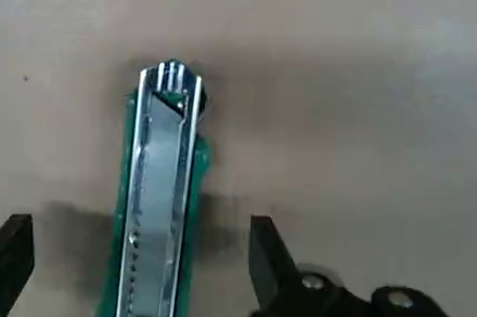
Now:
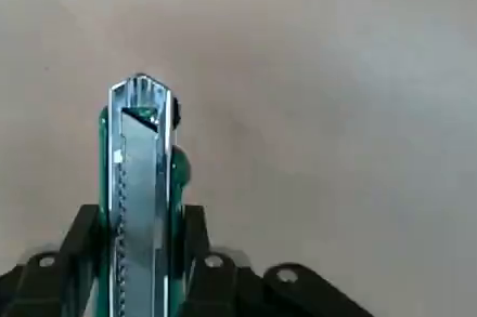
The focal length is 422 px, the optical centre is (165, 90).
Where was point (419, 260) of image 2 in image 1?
out of view
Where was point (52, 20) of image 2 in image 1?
[58, 32]
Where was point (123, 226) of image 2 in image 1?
moved
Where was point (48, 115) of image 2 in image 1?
[95, 193]
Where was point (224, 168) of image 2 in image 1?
[428, 198]
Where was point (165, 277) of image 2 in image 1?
moved
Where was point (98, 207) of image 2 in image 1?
on the gripper
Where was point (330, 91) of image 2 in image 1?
out of view
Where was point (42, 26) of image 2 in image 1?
[46, 48]
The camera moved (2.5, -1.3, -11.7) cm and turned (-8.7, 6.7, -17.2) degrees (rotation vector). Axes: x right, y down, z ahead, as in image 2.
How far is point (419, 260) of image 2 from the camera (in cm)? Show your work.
Match in image 1: out of view, so can't triangulate
Estimated depth ≈ 30.3 cm
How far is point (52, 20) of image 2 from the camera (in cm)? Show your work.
Match in image 1: (58, 32)
Lens distortion: small
With the camera's turn undone = (58, 32) rotated by (8.7, -6.7, 17.2) degrees = (33, -77)
Disparity in y = -77 − 20 = -97 px
Pixels from centre = -77 − 90 = -167 px
Depth = (focal length × move down − pixels from centre × move ahead) ÷ disparity = (422 × (-1.3) − (-167) × (-11.7)) ÷ (-97) = (-548.6 − 1953.9) ÷ (-97) = -2502.5 ÷ (-97) = 25.8 cm
